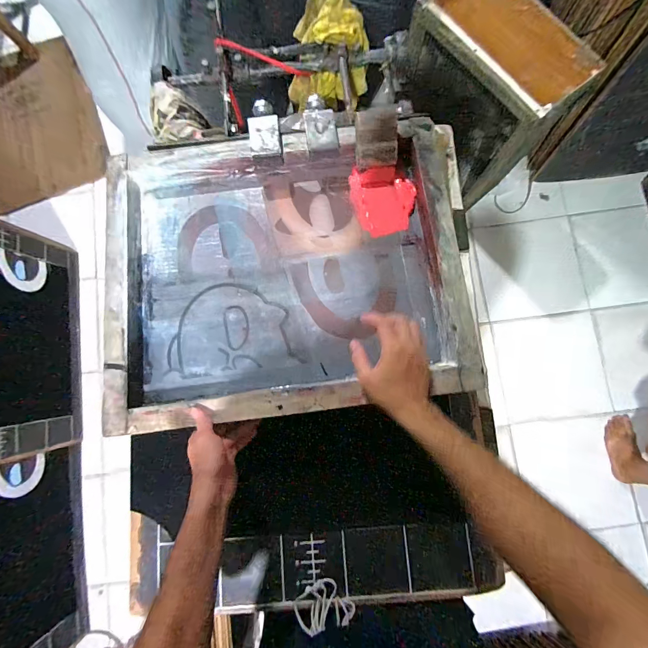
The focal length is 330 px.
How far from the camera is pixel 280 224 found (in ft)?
1.932

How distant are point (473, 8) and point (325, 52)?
0.615m

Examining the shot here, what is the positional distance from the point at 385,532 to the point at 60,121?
225.5 cm

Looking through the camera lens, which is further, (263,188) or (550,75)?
(550,75)

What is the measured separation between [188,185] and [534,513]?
703 millimetres

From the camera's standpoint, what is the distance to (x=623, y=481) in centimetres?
121.6

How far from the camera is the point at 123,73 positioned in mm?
1107

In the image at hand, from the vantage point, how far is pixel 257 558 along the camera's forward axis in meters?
0.535

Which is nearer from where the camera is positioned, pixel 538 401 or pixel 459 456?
pixel 459 456

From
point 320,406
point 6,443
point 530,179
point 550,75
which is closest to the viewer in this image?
point 320,406

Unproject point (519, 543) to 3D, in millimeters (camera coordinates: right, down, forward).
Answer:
(184, 207, 308)

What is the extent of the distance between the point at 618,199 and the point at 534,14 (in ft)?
2.784

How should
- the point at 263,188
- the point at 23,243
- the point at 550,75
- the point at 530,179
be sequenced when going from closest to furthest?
the point at 263,188, the point at 550,75, the point at 23,243, the point at 530,179

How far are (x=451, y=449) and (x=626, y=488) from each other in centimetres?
138.8

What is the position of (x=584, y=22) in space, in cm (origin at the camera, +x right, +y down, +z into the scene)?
(79.5, -91.7, 99.5)

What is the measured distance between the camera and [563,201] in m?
1.341

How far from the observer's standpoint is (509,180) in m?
1.430

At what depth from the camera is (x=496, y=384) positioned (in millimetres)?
1282

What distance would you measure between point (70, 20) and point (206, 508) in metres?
1.371

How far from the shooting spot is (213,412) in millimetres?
488

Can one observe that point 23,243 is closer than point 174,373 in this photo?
No

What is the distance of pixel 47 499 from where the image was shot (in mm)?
1227

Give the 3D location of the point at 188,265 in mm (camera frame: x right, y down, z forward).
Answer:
(-240, -104, 577)
